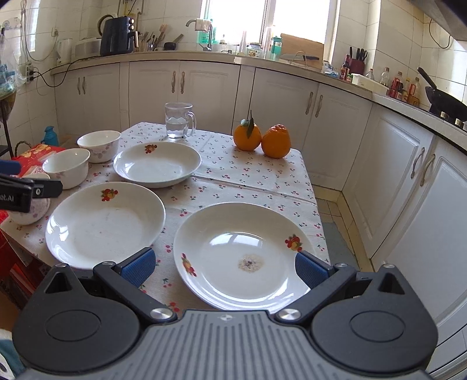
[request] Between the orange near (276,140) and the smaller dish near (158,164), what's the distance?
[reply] Roughly 30.9 centimetres.
